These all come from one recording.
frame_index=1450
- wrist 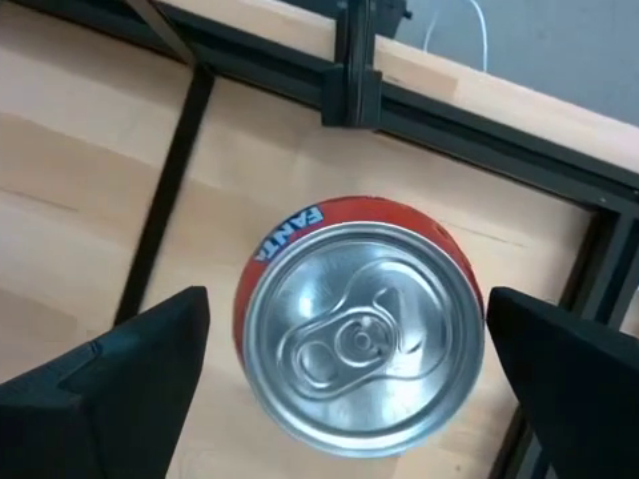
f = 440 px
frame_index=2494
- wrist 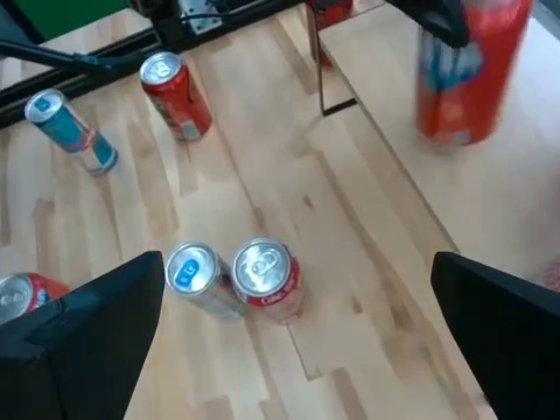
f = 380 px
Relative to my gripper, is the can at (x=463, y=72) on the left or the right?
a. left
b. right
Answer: b
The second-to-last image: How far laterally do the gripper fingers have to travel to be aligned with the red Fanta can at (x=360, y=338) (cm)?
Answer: left: 0.1 cm
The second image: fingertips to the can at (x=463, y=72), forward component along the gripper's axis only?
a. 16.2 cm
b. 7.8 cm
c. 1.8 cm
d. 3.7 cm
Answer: a
